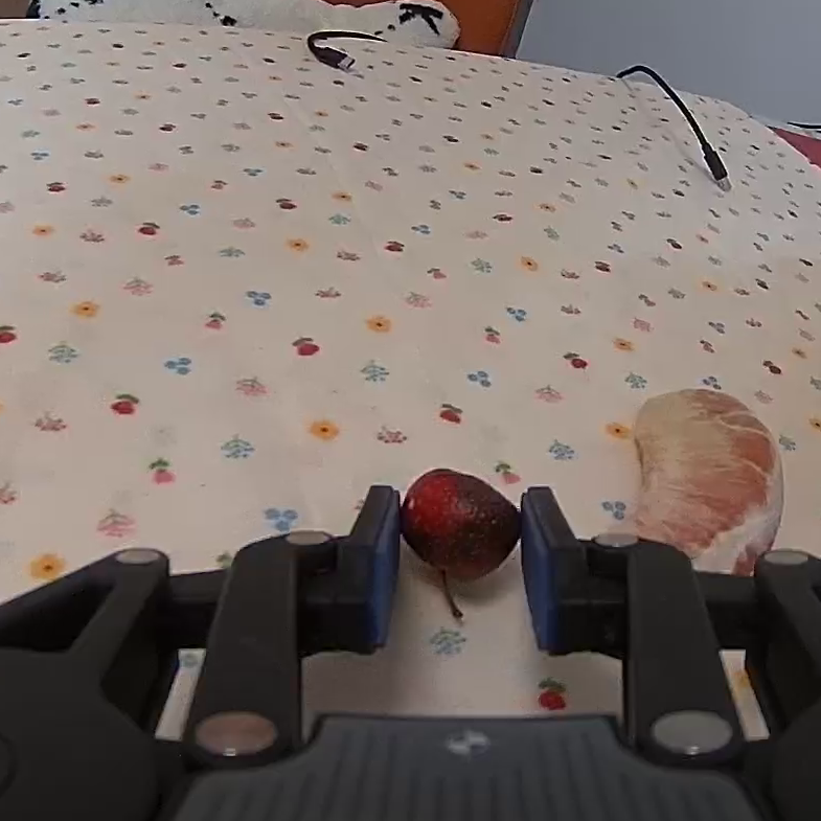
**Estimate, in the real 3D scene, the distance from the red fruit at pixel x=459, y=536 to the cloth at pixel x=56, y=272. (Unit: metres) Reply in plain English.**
It's about 0.156 meters.

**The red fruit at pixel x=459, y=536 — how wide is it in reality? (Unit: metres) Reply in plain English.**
Close to 0.024 meters.

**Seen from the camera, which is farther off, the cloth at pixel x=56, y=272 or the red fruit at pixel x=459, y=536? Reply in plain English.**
Looks like the cloth.

